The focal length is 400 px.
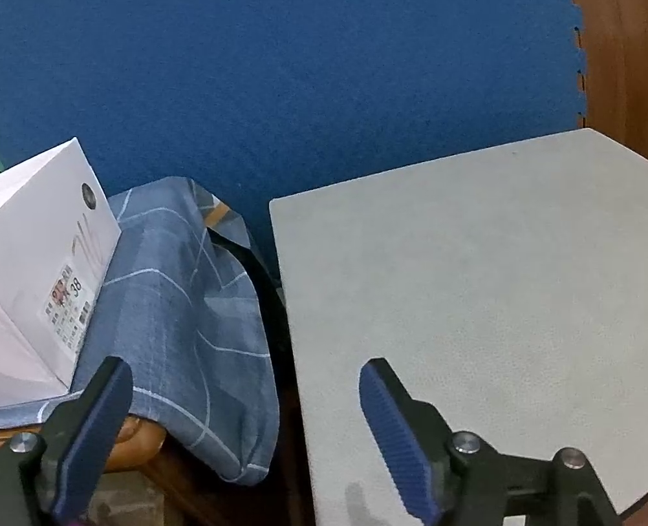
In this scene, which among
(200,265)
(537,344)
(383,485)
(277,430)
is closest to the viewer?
(383,485)

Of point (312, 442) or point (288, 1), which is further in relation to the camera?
point (288, 1)

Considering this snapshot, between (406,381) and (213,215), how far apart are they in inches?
15.82

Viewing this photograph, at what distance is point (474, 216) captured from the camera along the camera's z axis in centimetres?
34.3

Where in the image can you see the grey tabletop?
(510,299)

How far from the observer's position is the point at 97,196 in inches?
13.28

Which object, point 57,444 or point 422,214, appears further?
point 422,214

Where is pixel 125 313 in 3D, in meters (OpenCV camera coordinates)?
(-0.145, 0.039, 0.266)

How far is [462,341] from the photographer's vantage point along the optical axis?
0.237 m

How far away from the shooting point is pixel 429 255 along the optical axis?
31.1cm

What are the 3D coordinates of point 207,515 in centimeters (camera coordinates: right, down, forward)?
(-9.8, 24.2, 31.1)

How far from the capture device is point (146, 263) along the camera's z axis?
0.321 m

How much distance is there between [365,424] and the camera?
20.4 centimetres

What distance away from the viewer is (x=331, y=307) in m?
0.286

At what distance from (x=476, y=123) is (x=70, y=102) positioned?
60.5 cm

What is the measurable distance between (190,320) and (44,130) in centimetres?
40.3

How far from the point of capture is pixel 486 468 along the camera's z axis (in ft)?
0.223

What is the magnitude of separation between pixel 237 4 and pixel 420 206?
1.095ft
